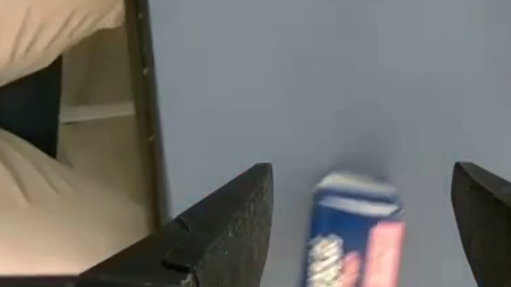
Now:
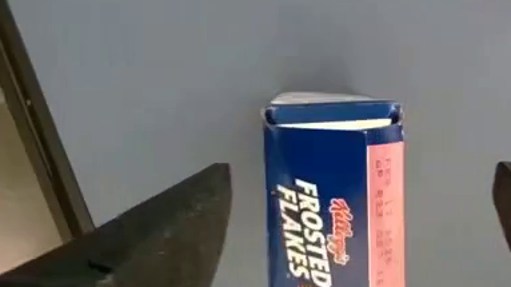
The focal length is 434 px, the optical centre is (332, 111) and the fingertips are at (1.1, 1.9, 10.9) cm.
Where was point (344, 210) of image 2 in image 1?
[354, 262]
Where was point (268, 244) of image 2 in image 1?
[300, 278]
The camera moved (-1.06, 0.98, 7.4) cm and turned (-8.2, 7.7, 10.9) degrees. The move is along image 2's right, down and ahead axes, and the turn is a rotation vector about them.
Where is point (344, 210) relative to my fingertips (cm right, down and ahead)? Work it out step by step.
Same point in image 1: (354, 262)
Lens distortion: small
With the camera's turn undone = (354, 262) rotated by (8.2, -7.7, -10.9) degrees = (317, 194)
Parallax in x = 317 − 344 = -27 px
Pixels from centre = 317 − 332 = -15 px
Depth = (focal length × move right − pixels from centre × move ahead) / parallax = (434 × (-1.06) − (-15) × 7.4) / (-27) = (-460.04 − (-111)) / (-27) = -349.04 / (-27) = 12.9 cm
Right of the camera = (x − centre x) × depth / focal length = (344 − 332) × 12.9 / 434 = 0.4 cm
Down from the camera = (y − centre y) × depth / focal length = (210 − 111) × 12.9 / 434 = 2.9 cm
Offset = (right, down, depth) − fingertips = (0.4, 2.9, 12.9) − (1.1, 1.9, 10.9) = (-0.7, 1.0, 2.0) cm
Between the fingers? maybe
